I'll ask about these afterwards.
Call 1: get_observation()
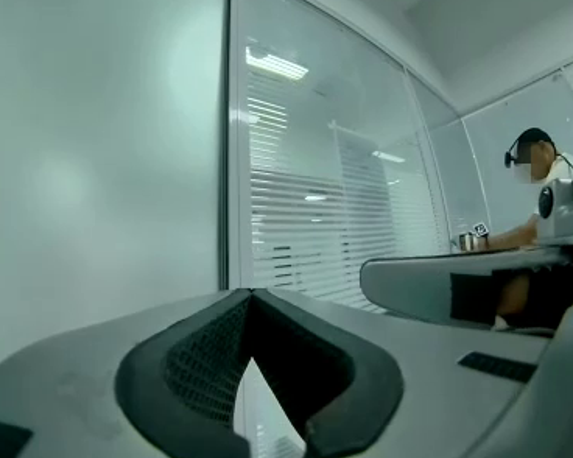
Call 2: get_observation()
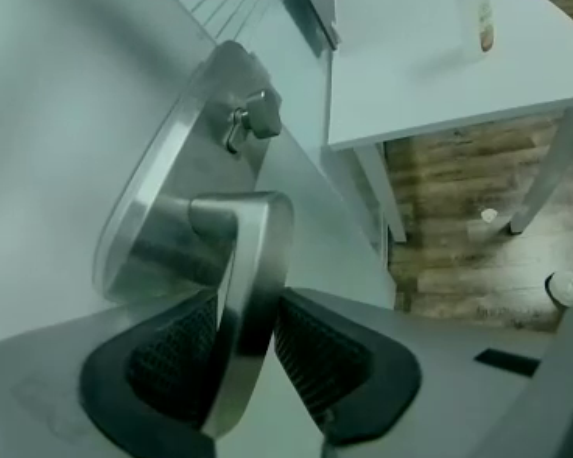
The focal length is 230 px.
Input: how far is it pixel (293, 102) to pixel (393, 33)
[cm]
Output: 39.1 centimeters
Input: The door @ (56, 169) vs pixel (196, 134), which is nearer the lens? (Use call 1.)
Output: the door @ (56, 169)
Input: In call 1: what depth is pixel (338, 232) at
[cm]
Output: 74.5 centimeters
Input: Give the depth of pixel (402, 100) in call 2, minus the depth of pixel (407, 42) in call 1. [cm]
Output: -114.2 centimeters
